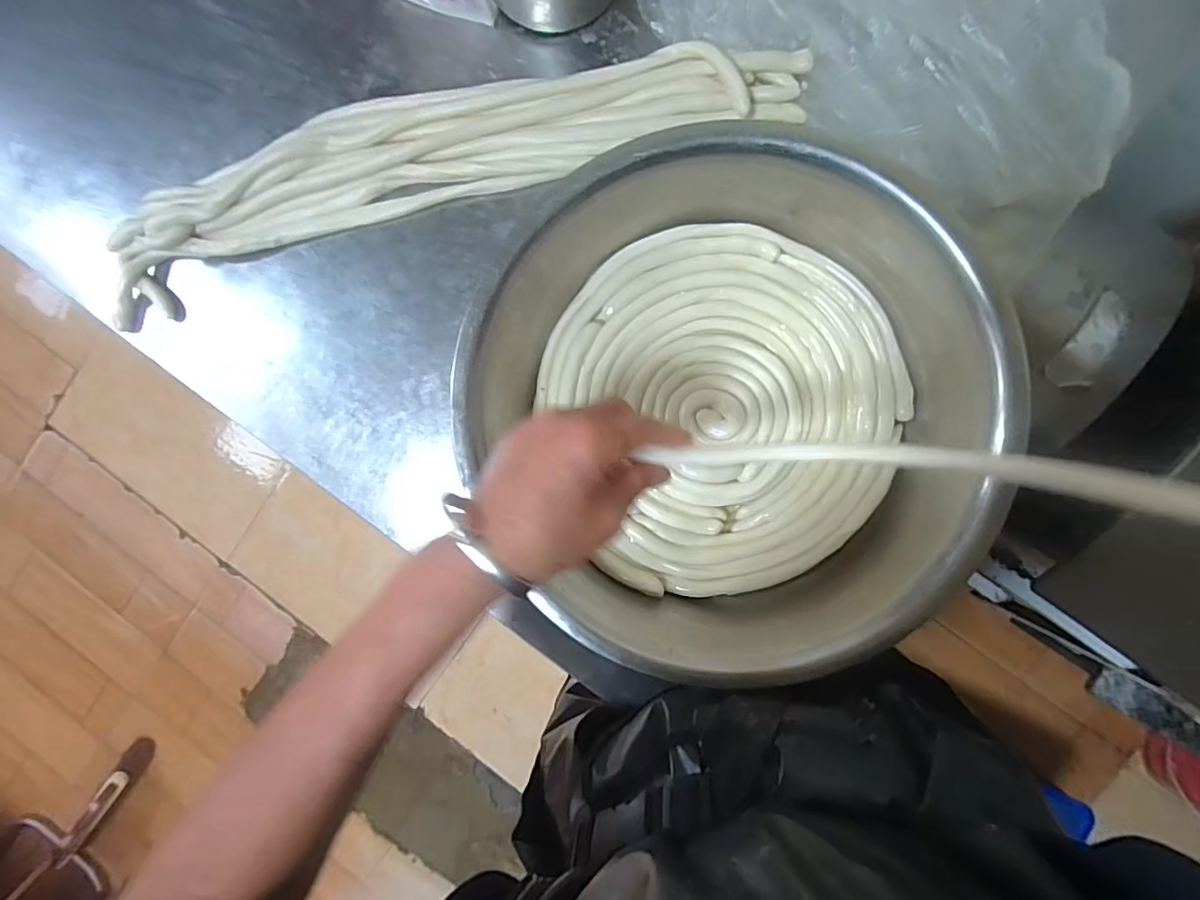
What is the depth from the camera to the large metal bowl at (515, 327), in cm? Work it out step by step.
Opposite edges: (452, 402), (1029, 402)
Real size across the line of sight ≈ 42.4 cm
Apparent size = 1029 - 452 = 577 px
Focal length ≈ 560 px
Distance = focal length * real size / apparent size = 560 * 42.4 / 577 = 41.2 cm
